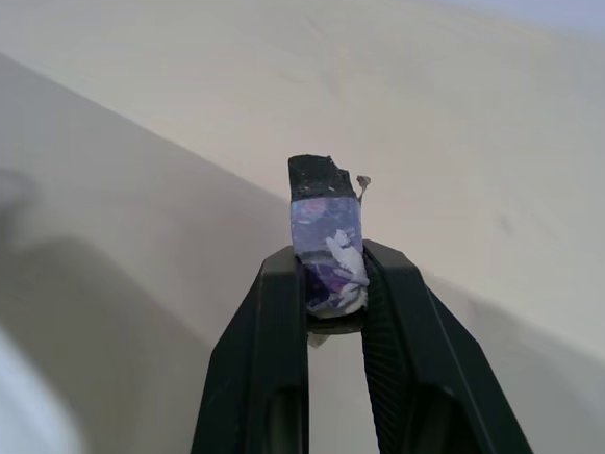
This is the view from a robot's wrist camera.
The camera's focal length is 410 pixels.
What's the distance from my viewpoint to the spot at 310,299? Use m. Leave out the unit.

0.080

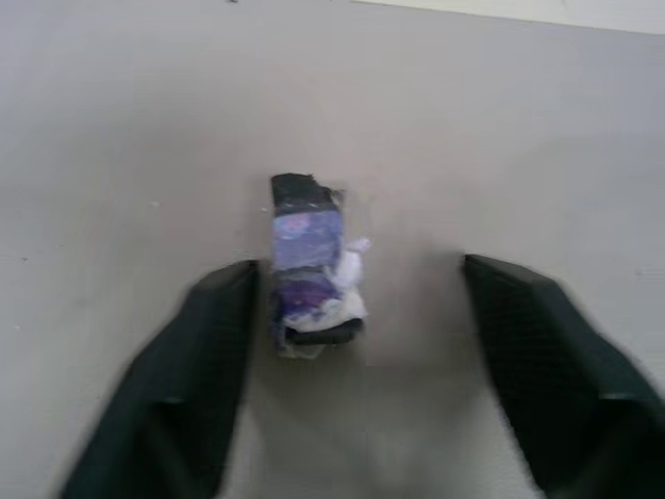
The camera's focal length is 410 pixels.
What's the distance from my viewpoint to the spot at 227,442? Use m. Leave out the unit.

0.073

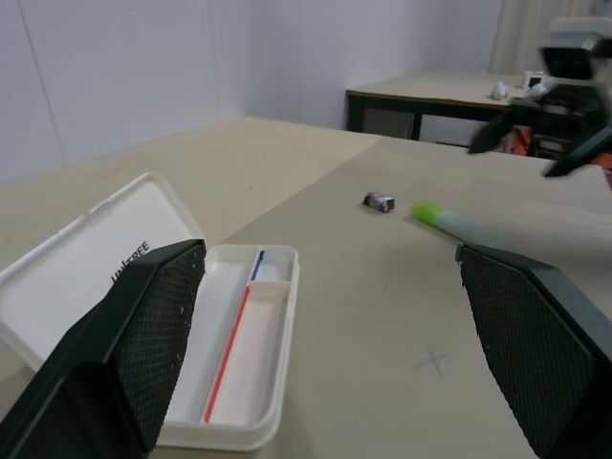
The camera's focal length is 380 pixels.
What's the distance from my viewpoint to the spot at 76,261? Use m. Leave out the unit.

0.217

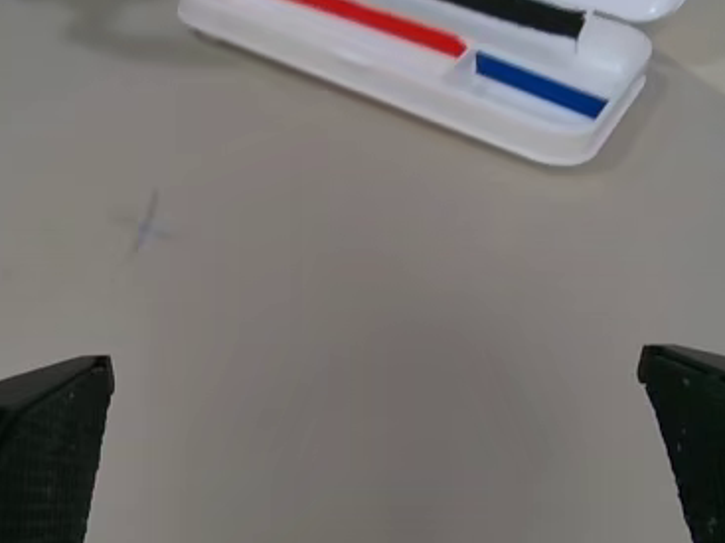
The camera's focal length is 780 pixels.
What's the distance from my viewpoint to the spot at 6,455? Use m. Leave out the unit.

0.068

